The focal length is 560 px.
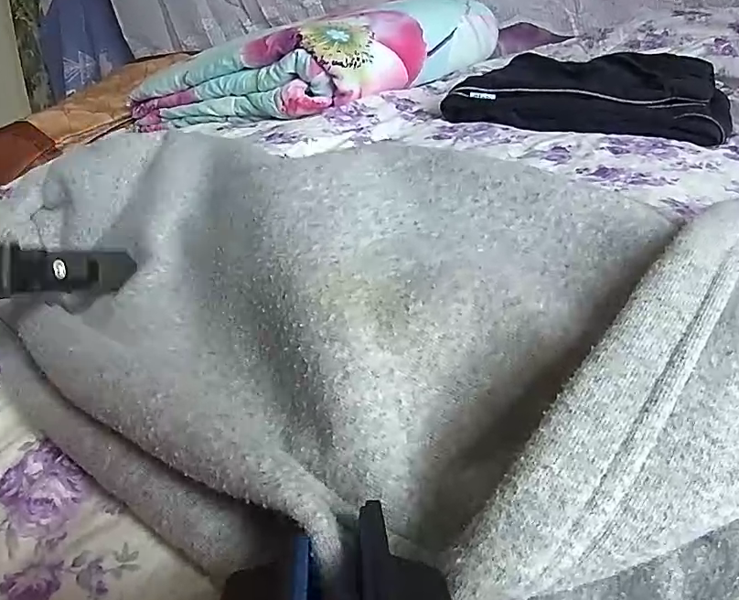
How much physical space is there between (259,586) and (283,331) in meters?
0.089

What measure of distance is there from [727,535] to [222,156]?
10.18 inches

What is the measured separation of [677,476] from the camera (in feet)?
0.341

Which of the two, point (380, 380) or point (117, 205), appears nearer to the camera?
point (380, 380)

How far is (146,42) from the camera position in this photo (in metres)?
1.200

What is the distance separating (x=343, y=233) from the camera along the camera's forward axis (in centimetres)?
19.1

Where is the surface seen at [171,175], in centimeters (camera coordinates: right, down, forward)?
(-9.8, -6.5, 26.7)

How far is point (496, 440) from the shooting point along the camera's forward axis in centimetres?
13.1

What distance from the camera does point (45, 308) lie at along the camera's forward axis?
8.16 inches

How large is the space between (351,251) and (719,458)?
124 millimetres

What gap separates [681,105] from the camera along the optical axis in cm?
44.0

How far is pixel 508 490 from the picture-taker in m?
0.105

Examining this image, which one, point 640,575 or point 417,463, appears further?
point 417,463

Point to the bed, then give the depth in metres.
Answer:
[38, 519], 0.138 metres

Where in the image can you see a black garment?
(596, 96)

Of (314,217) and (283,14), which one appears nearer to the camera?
(314,217)

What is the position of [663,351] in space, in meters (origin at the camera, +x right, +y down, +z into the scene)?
(0.071, 0.010, 0.122)

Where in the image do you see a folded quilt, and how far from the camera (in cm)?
(313, 58), 59.7 cm

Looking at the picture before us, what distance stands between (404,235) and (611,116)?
0.361 metres

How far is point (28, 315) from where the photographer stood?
206 millimetres
